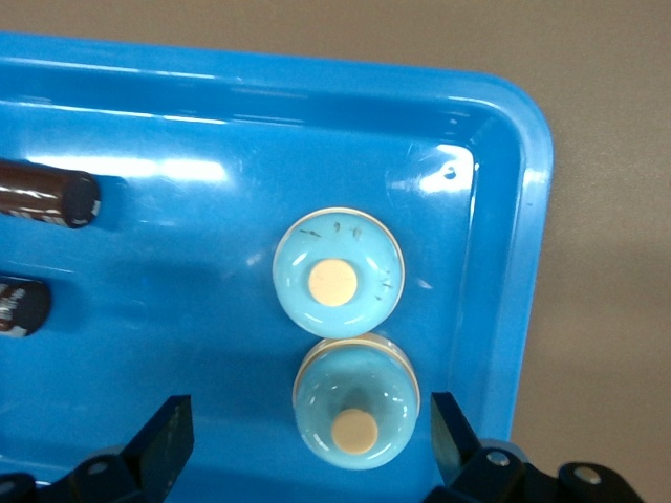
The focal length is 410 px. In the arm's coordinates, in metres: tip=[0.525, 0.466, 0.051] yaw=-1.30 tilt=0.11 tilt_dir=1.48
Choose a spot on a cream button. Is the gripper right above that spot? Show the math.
Cream button: pixel (355, 412)
Where the gripper would land: (319, 378)
Error right in the picture ≈ 0.018 m
Error up in the picture ≈ -0.010 m
Picture right, in the arm's axes = (cos(yaw), sin(yaw)) = (cos(-1.30), sin(-1.30)) = (0.267, -0.964)
Picture up, in the arm's axes = (-sin(yaw), cos(yaw)) = (0.964, 0.267)
Move = error right × picture right + error up × picture up = 0.018 × (0.267, -0.964) + (-0.010) × (0.964, 0.267) = (-0.005, -0.020) m
Target = tip + move = (0.525, 0.466) + (-0.005, -0.020) = (0.520, 0.446) m
Length of the move = √((-0.005)² + (-0.020)²) = 0.021 m
Lined up (within 0.02 m)? 0.021 ≥ 0.02, so no
